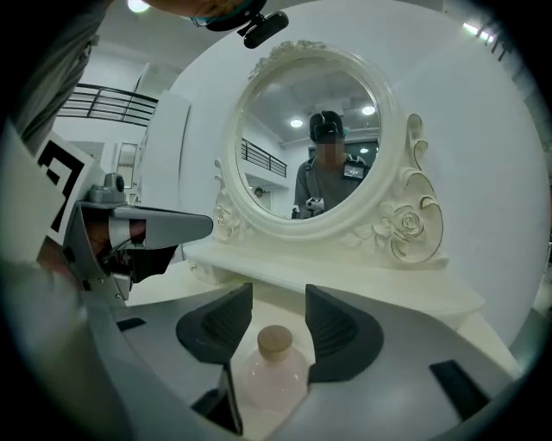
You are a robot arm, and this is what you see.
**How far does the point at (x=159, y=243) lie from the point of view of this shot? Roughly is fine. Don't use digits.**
ninety-one millimetres

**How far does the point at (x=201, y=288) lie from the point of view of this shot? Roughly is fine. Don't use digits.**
three hundred seventeen millimetres

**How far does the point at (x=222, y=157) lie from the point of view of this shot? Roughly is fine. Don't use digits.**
four hundred twenty-five millimetres

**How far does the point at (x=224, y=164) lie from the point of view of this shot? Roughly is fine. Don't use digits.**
four hundred nineteen millimetres

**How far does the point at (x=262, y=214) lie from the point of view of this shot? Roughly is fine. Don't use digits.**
three hundred fifty-three millimetres

